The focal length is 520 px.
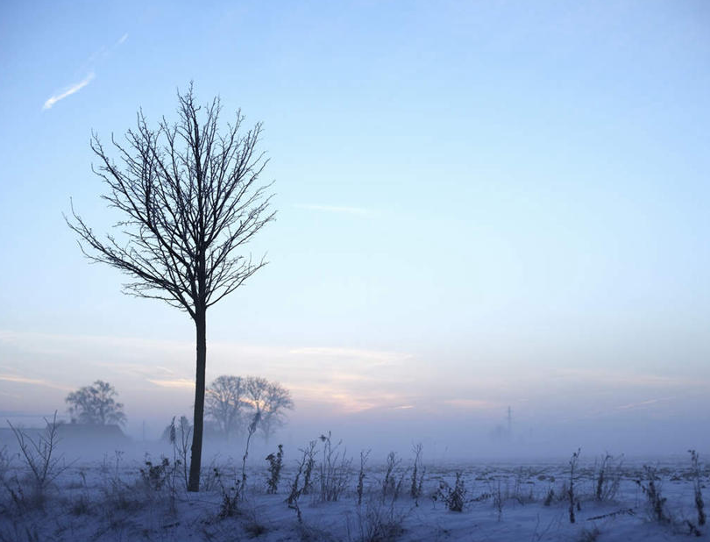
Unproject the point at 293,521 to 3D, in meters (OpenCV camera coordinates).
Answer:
(-0.74, 2.98, 6.23)

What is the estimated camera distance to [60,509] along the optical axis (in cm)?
787

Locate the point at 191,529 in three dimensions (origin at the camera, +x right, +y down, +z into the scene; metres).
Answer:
(-2.03, 3.20, 6.48)

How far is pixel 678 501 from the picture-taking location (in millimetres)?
6373

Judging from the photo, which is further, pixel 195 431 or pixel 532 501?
pixel 195 431

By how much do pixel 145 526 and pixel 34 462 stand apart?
457cm

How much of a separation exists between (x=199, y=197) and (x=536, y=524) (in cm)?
750

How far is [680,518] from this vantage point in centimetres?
513

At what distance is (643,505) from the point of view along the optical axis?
594cm

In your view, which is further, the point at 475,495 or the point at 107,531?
the point at 475,495

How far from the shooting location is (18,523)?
7476 mm

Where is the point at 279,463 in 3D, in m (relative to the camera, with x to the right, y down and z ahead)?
(-1.23, 3.13, 8.49)

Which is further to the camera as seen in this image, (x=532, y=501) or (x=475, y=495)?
(x=475, y=495)

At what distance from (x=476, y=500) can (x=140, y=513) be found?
4.62 meters

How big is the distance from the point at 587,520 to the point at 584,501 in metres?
1.12

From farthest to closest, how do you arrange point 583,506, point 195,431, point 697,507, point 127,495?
point 195,431 > point 127,495 > point 583,506 > point 697,507

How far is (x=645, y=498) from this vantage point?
703cm

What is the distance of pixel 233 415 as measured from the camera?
2843 inches

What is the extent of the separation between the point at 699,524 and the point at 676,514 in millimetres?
375

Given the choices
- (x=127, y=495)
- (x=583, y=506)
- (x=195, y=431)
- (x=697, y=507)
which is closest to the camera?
(x=697, y=507)

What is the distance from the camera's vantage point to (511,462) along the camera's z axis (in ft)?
123

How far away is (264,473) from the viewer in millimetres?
19169

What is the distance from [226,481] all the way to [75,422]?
68.9 metres
